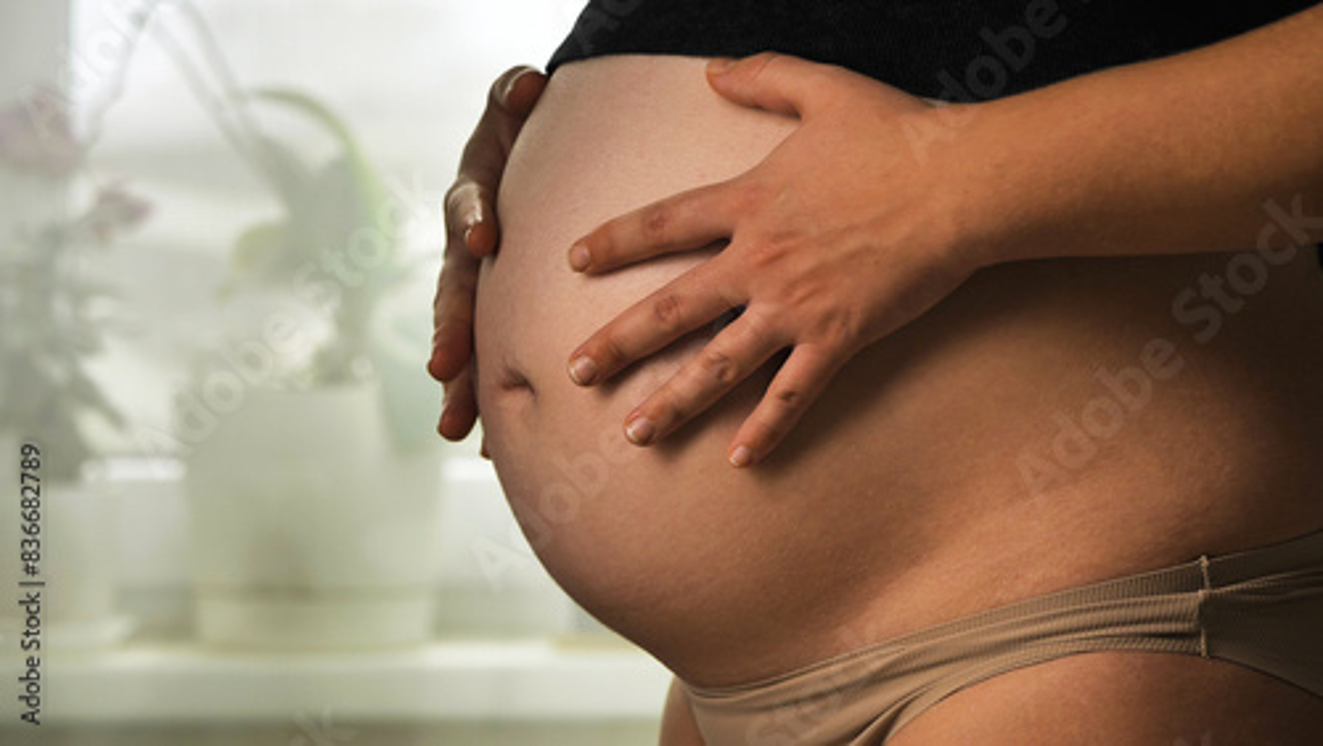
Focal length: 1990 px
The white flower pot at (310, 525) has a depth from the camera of 124.1 centimetres.
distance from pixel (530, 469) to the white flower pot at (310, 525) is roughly 57.0 centimetres
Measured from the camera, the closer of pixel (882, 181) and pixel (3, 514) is pixel (882, 181).
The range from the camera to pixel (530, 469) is 70.0 centimetres.
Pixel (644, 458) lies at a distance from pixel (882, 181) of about 12.4 centimetres.
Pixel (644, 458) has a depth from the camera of 65.7 centimetres.
